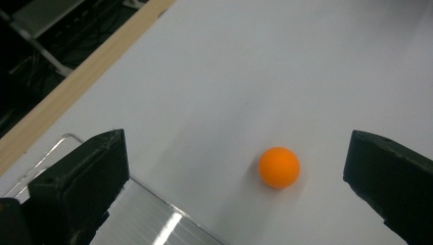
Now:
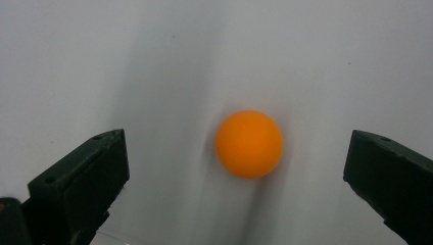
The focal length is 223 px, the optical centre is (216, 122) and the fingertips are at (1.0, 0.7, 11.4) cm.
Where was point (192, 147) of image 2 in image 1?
[240, 166]
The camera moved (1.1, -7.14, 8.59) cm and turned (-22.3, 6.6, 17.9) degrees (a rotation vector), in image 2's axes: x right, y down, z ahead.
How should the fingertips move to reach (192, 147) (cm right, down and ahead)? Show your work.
In image 1: (240, 166)
Lens distortion: small
Corrected for the turn = (240, 166) rotated by (22.3, -6.6, -17.9) degrees = (213, 74)
Parallax in y = 74 - 147 = -73 px
Pixels from centre = 74 - 122 = -48 px
Depth = (focal length · move down - pixels from centre · move ahead) / parallax = (223 · (-7.14) - (-48) · 8.59) / (-73) = (-1592.22 - (-412.32)) / (-73) = -1179.9 / (-73) = 16.2 cm
Right of the camera = (x - centre x) · depth / focal length = (192 - 216) · 16.2 / 223 = -1.7 cm
Down from the camera = (y - centre y) · depth / focal length = (147 - 122) · 16.2 / 223 = 1.8 cm
Offset = (right, down, depth) - fingertips = (-1.7, 1.8, 16.2) - (1.0, 0.7, 11.4) = (-2.7, 1.1, 4.8) cm
Between the fingers? no
